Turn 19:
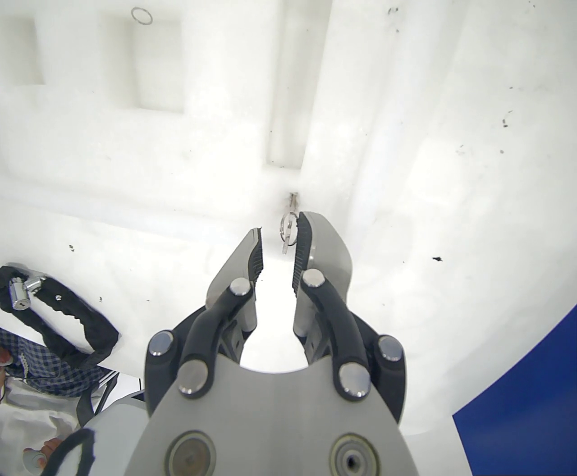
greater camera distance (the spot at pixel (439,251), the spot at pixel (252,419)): the spot at pixel (439,251)
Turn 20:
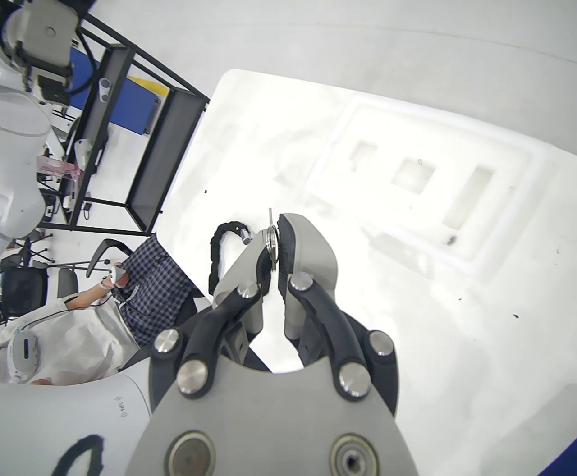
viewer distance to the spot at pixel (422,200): 33.0 cm
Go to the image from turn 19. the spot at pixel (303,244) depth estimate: 10.5 cm
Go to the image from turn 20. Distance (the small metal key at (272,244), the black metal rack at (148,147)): 144.5 cm
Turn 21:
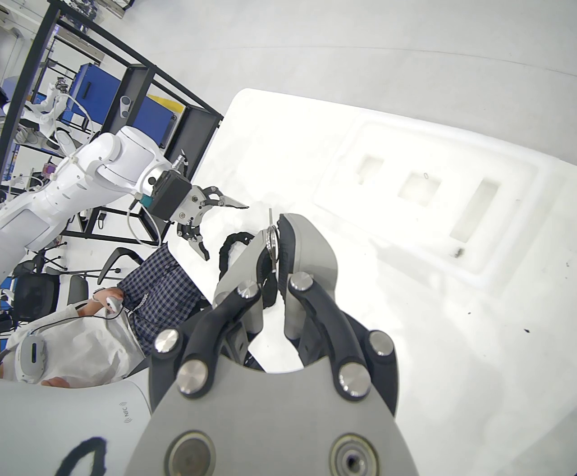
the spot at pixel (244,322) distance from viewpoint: 8.0 cm
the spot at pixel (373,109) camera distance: 105.8 cm
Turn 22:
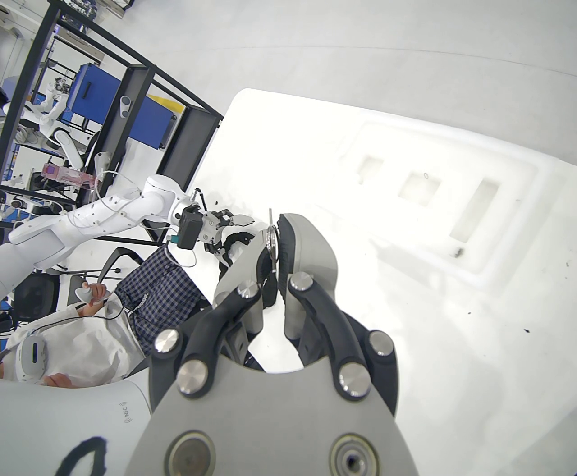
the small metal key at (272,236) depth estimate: 11.7 cm
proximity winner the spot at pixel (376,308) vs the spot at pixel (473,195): the spot at pixel (473,195)
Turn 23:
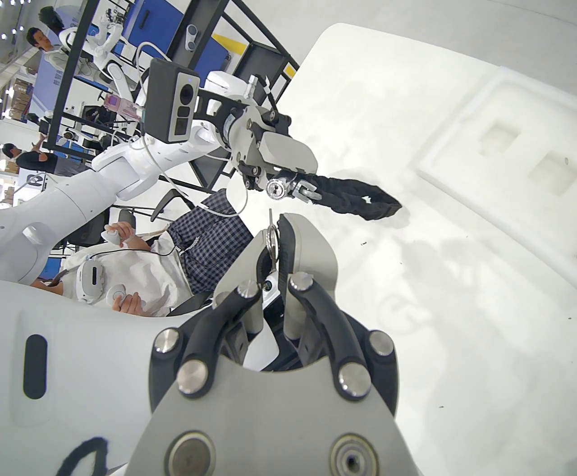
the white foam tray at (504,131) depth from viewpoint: 30.3 cm
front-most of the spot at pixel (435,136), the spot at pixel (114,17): the spot at pixel (435,136)
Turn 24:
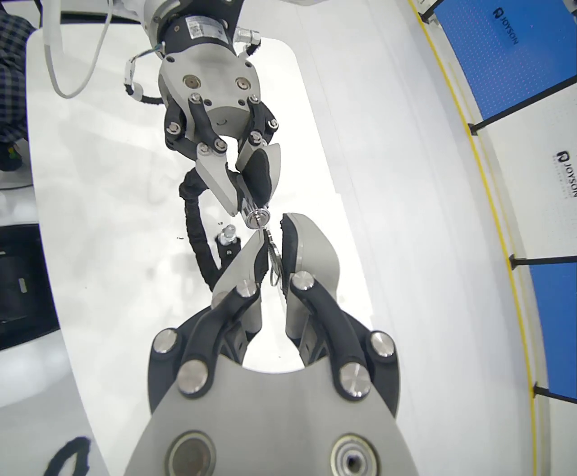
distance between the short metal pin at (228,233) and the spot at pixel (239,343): 35.3 cm
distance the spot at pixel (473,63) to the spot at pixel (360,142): 203.3 cm
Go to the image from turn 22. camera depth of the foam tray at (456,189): 31.8 cm
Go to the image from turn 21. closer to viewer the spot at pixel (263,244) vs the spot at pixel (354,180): the spot at pixel (263,244)
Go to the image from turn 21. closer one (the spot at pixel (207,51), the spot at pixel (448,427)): the spot at pixel (448,427)
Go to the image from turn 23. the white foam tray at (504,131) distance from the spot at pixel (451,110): 10.3 cm
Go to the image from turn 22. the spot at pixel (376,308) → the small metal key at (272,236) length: 34.6 cm
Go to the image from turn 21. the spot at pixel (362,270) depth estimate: 40.4 cm
